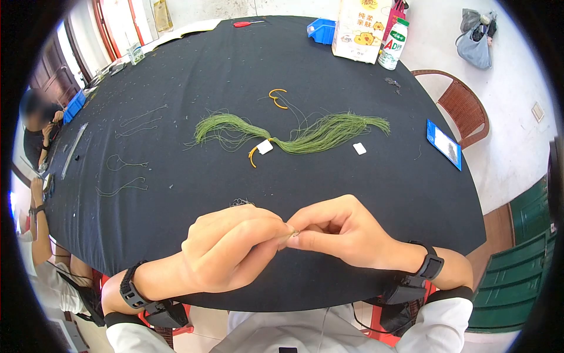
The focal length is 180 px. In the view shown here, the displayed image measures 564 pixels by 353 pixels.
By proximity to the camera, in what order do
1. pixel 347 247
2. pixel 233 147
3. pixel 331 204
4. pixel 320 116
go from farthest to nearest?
pixel 320 116 → pixel 233 147 → pixel 331 204 → pixel 347 247

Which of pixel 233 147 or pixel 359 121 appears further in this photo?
pixel 359 121

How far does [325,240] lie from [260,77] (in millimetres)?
364

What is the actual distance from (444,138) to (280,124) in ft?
1.376

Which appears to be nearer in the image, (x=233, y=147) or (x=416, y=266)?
(x=416, y=266)

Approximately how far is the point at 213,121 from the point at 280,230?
255 millimetres

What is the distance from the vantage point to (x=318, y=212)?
15.3 centimetres

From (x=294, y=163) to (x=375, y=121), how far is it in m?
0.194

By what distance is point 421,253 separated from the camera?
0.504 feet

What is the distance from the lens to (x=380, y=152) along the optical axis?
0.945 ft

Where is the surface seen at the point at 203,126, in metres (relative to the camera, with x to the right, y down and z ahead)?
(-0.146, -0.096, 0.282)

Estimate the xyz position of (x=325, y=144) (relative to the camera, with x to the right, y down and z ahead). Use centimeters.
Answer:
(6.1, -6.0, 28.2)

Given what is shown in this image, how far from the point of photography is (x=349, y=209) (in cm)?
15.2

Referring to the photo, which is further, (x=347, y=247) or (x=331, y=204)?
(x=331, y=204)

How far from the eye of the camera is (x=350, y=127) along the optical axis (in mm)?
303

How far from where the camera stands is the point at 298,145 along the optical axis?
0.278m

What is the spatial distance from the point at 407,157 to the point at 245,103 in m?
0.327

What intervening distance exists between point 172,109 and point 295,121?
261 mm

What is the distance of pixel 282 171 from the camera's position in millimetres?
259

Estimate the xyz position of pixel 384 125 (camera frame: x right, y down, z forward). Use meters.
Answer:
(0.194, -0.114, 0.313)

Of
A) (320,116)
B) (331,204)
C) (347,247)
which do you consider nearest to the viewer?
(347,247)

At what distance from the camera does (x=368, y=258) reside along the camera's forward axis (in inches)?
5.32

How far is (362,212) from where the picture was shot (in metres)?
0.153
